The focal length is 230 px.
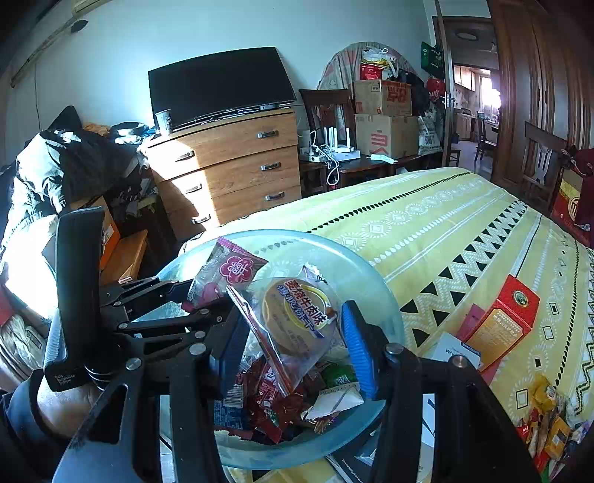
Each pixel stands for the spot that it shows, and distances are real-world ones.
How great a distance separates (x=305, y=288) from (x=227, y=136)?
104.0cm

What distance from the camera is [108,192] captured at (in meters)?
0.787

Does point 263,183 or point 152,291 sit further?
point 263,183

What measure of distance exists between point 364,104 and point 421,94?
0.629 meters

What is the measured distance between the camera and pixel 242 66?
39.92 inches

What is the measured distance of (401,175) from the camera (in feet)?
2.765

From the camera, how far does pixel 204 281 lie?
0.610 feet

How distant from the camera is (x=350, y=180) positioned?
1.357 metres

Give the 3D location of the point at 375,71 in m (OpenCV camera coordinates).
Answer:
(0.595, -1.316, 1.251)

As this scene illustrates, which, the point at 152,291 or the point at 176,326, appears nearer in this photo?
the point at 176,326

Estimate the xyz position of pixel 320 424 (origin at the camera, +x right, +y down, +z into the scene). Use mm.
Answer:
(22, 165, 164)

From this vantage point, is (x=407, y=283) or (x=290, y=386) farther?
(x=407, y=283)

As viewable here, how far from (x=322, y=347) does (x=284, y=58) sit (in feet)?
5.545

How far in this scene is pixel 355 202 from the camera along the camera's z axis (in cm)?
68.0

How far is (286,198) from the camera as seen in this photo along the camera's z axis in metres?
1.284

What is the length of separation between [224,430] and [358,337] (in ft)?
0.756

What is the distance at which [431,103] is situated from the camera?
150.3 centimetres

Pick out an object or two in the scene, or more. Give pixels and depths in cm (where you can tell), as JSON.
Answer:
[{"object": "yellow patterned bed cover", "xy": [464, 223], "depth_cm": 56.5}, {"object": "clear round-biscuit packet", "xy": [297, 319]}]
